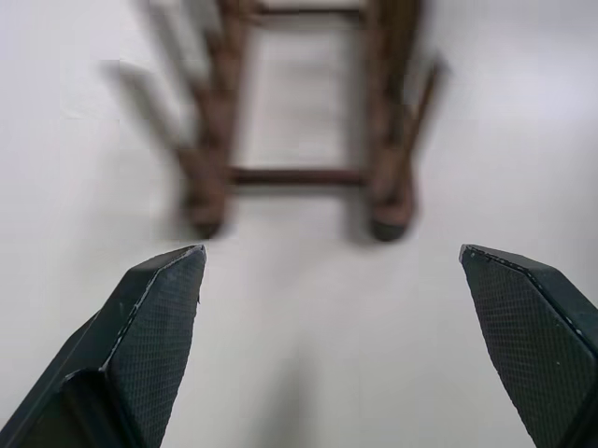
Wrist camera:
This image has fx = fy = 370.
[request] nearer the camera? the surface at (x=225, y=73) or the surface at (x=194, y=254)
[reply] surface at (x=194, y=254)
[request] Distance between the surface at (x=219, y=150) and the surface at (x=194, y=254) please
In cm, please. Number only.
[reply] 12.3
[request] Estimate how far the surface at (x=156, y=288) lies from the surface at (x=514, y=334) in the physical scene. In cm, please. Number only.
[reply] 7.5
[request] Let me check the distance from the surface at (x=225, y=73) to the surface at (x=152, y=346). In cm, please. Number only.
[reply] 21.6
